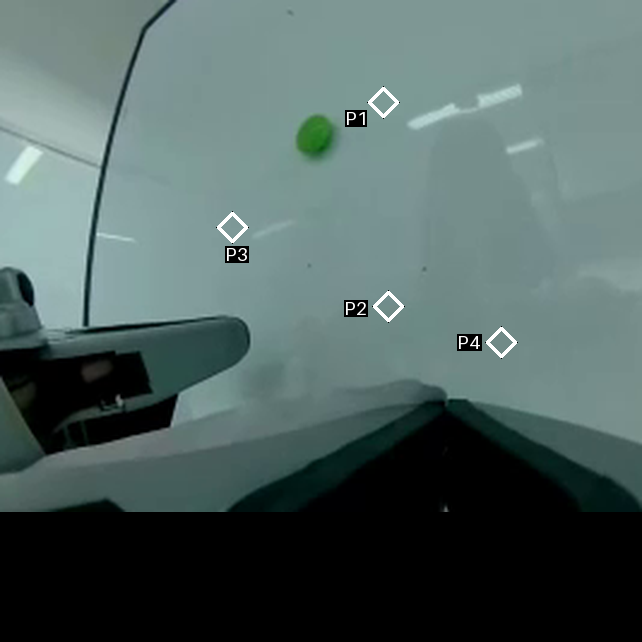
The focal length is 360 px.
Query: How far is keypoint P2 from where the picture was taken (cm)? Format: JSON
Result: {"answer_cm": 19.2}
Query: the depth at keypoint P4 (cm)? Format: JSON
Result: {"answer_cm": 14.8}
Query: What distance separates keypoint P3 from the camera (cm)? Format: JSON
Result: {"answer_cm": 29.9}
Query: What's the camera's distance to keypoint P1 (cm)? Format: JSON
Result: {"answer_cm": 21.8}
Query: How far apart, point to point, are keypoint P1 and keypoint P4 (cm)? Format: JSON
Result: {"answer_cm": 16.1}
